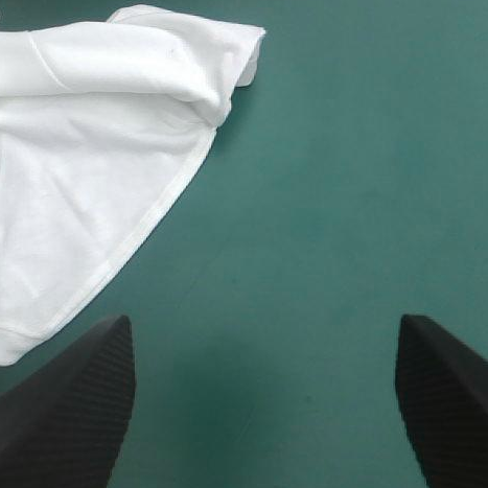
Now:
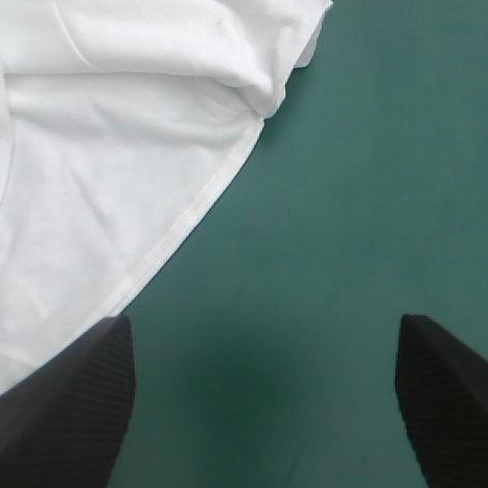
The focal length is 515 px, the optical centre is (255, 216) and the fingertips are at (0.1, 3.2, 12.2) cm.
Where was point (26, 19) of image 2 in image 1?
[7, 50]
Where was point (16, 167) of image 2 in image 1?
[3, 174]
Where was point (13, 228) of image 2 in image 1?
[3, 225]
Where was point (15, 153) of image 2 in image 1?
[2, 162]
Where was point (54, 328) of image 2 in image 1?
[45, 305]
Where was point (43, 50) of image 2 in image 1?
[23, 76]
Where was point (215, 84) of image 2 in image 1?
[172, 100]
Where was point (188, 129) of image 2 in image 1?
[151, 138]
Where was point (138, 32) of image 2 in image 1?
[104, 59]
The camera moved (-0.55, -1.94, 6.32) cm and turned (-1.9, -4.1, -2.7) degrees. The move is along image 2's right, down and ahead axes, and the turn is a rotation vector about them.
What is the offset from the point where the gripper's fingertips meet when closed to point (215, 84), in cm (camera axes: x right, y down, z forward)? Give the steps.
In image 1: (172, 100)
Lens distortion: small
With the camera's turn undone = (172, 100) rotated by (1.9, 4.1, 2.7) degrees = (215, 80)
Shift in y = 80 − 84 = -4 px, too small to triangulate
Depth by eye ≈ 30.8 cm
Right of the camera = (x − centre x) × depth / focal length = (215 − 255) × 30.8 / 515 = -2.4 cm
Down from the camera = (y − centre y) × depth / focal length = (84 − 216) × 30.8 / 515 = -7.9 cm
Offset = (right, down, depth) − fingertips = (-2.4, -7.9, 30.8) − (0.1, 3.2, 12.2) = (-2.5, -11.1, 18.6) cm
If I closed now, would that point be between the fingertips? no
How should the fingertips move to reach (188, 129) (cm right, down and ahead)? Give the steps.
In image 1: (151, 138)
Lens distortion: small, but there's too little parallax to triangulate reliably
Depth by eye ≈ 30.8 cm
Right of the camera = (x − centre x) × depth / focal length = (188 − 255) × 30.8 / 515 = -4.0 cm
Down from the camera = (y − centre y) × depth / focal length = (129 − 216) × 30.8 / 515 = -5.2 cm
Offset = (right, down, depth) − fingertips = (-4.0, -5.2, 30.8) − (0.1, 3.2, 12.2) = (-4.1, -8.4, 18.6) cm
If I closed now, would that point be between the fingertips? no
